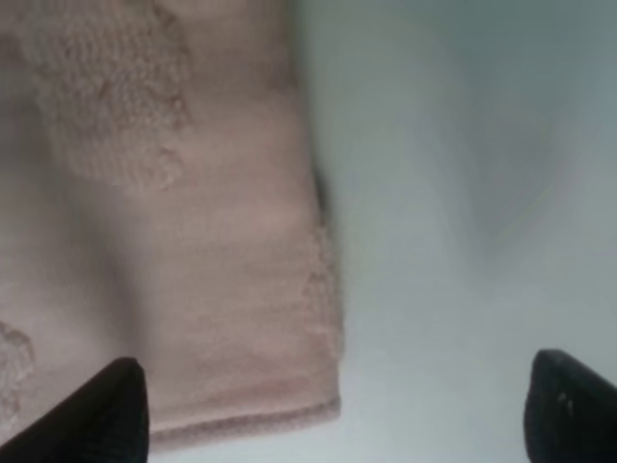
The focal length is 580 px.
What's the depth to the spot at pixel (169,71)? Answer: 111mm
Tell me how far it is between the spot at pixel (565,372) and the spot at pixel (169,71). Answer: 86mm
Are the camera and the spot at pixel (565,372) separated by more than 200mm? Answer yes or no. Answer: No
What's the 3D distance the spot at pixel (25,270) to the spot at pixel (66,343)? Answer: 19mm
